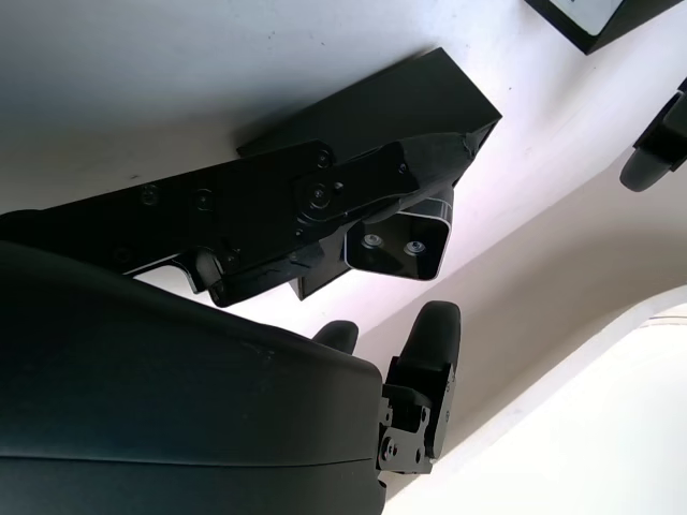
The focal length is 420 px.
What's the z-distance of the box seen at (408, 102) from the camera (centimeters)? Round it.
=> 14 centimeters
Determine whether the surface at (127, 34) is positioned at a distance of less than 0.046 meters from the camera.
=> No
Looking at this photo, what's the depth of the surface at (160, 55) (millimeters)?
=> 97 millimeters
